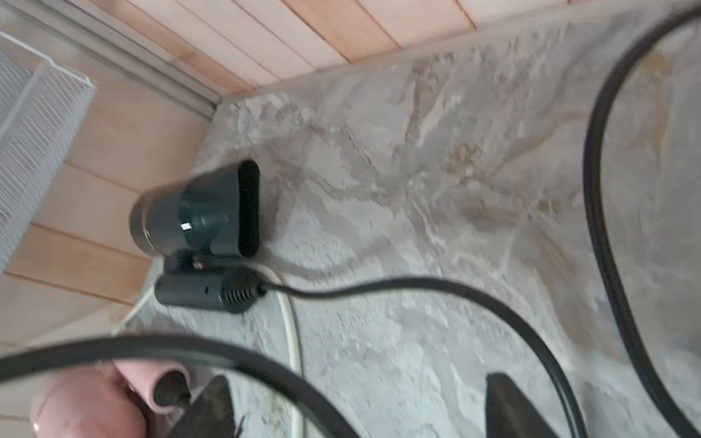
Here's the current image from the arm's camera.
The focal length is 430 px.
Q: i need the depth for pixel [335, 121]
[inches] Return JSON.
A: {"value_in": 13.6}
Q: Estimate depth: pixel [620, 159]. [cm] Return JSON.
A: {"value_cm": 17.3}
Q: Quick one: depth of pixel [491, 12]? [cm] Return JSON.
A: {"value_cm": 27.0}
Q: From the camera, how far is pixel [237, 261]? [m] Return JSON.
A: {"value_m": 0.346}
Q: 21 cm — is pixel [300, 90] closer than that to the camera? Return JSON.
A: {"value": false}
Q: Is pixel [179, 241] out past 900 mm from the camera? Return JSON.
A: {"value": false}
